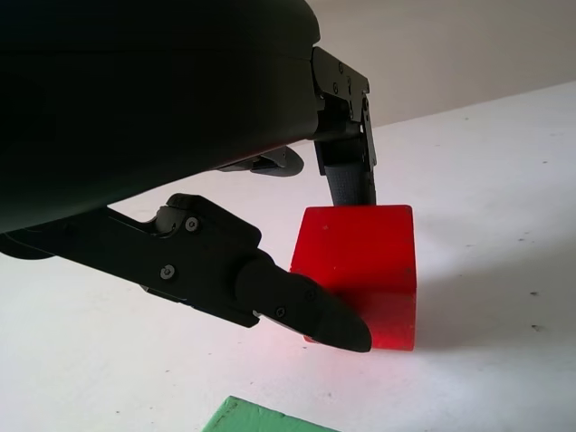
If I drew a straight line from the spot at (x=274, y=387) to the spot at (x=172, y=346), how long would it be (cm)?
7.0 centimeters

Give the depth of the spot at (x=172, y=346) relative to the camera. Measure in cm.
19.7 centimeters

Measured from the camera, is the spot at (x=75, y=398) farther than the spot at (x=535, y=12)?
nope

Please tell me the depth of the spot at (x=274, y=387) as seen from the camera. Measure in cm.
15.9 centimeters

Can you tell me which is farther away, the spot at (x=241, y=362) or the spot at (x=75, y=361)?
the spot at (x=75, y=361)

